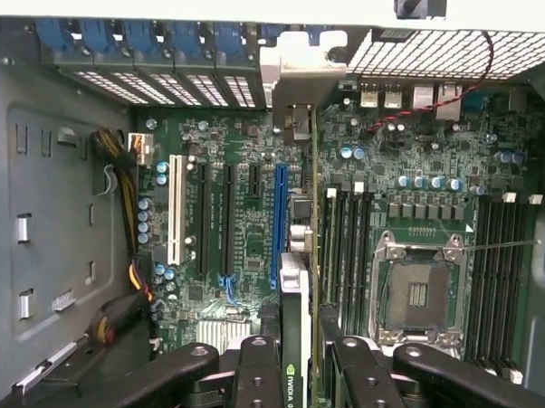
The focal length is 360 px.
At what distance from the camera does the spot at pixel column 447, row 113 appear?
Around 251 millimeters
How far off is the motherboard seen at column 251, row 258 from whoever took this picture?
Around 291 millimeters
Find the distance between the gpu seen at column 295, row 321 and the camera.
Around 137 millimeters
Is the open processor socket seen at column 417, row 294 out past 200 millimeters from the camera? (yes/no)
Yes
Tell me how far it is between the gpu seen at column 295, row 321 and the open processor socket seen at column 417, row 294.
Around 190 millimeters
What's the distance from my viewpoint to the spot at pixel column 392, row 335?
Around 290 millimeters
